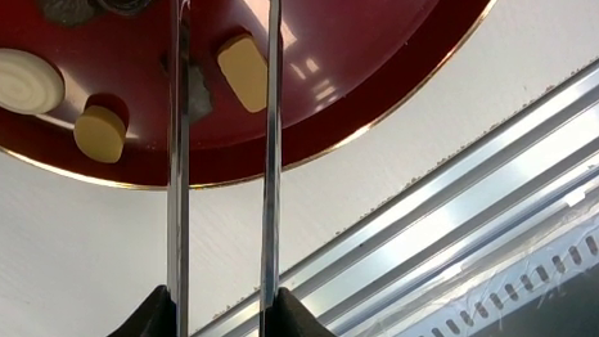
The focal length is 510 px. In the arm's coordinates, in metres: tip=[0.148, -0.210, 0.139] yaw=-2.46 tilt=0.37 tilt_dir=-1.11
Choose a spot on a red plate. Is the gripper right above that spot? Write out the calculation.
Red plate: pixel (375, 12)
Where the gripper would land: (203, 153)
Offset right in the image ≈ 0.081 m
Offset up in the image ≈ 0.065 m
Image right, in the arm's axes = (cos(yaw), sin(yaw)) = (cos(-2.46), sin(-2.46)) = (-0.777, -0.630)
Image up, in the arm's axes = (-sin(yaw), cos(yaw)) = (0.630, -0.777)
Move = offset right * image right + offset up * image up = 0.081 * (-0.777, -0.630) + 0.065 * (0.630, -0.777) = (-0.022, -0.102) m
New position = tip + move = (0.148, -0.210) + (-0.022, -0.102) = (0.126, -0.312) m
Length of the move = sqrt((-0.022)^2 + (-0.102)^2) = 0.104 m
Lined up (within 0.02 m)? 0.104 >= 0.02, so no
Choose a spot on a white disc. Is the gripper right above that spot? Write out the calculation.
White disc: pixel (16, 80)
Where the gripper would land: (203, 153)
Offset right in the image ≈ -0.081 m
Offset up in the image ≈ 0.039 m
Image right, in the arm's axes = (cos(yaw), sin(yaw)) = (cos(-2.46), sin(-2.46)) = (-0.777, -0.630)
Image up, in the arm's axes = (-sin(yaw), cos(yaw)) = (0.630, -0.777)
Move = offset right * image right + offset up * image up = -0.081 * (-0.777, -0.630) + 0.039 * (0.630, -0.777) = (0.088, 0.021) m
New position = tip + move = (0.148, -0.210) + (0.088, 0.021) = (0.236, -0.189) m
Length of the move = sqrt(0.088^2 + 0.021^2) = 0.090 m
Lined up (within 0.02 m)? 0.090 >= 0.02, so no
